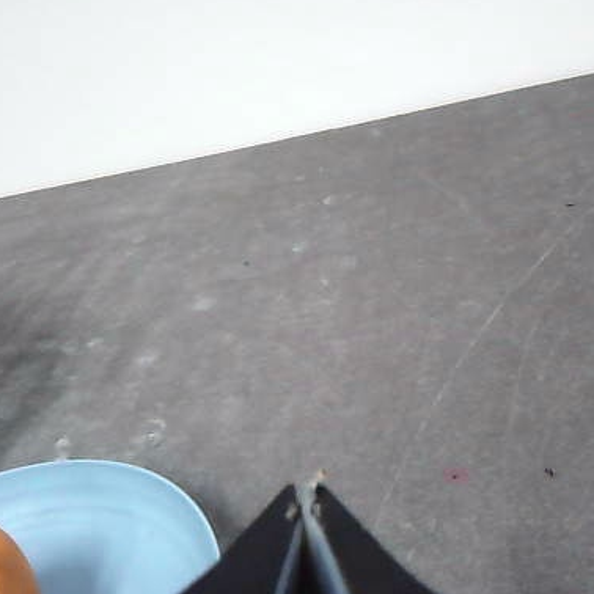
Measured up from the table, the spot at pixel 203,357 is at 0.0 cm.
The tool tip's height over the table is 11.9 cm.
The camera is 21.4 cm above the table.
